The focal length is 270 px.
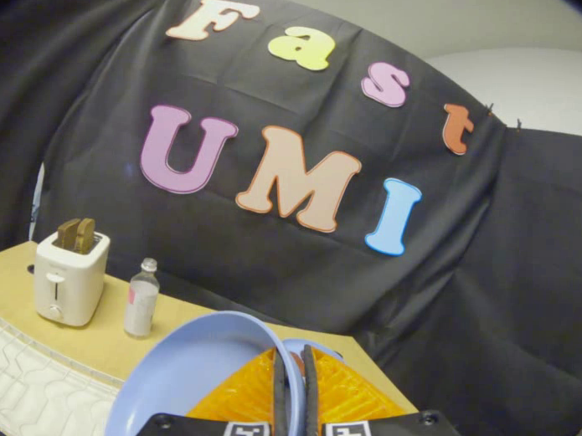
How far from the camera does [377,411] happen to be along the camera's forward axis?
0.222 ft

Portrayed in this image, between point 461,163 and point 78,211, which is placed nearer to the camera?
point 78,211

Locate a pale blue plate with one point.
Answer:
(191,372)

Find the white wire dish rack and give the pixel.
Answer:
(7,381)

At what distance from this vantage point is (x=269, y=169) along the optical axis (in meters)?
0.91

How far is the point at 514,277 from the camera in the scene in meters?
0.83

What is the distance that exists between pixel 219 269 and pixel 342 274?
437 mm

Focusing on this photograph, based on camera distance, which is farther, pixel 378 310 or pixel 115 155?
pixel 378 310

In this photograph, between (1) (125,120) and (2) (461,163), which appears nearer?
(1) (125,120)

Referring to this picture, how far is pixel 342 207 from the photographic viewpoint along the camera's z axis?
97.7 centimetres

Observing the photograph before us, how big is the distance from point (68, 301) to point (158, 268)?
1.582ft

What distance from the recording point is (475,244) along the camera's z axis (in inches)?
41.86

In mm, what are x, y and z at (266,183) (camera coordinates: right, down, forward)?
(-81, -133, 913)

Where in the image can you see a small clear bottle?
(141, 300)

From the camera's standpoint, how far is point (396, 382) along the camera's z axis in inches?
39.21

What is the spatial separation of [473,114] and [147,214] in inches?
61.76

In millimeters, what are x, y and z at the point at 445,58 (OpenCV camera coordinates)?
(1509, -1898, 1958)

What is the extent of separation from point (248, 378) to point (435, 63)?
3082mm

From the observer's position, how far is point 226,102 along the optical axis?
0.87 m

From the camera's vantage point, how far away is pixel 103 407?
0.23 meters

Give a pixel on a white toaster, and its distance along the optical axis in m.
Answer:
[69,279], 0.378 m
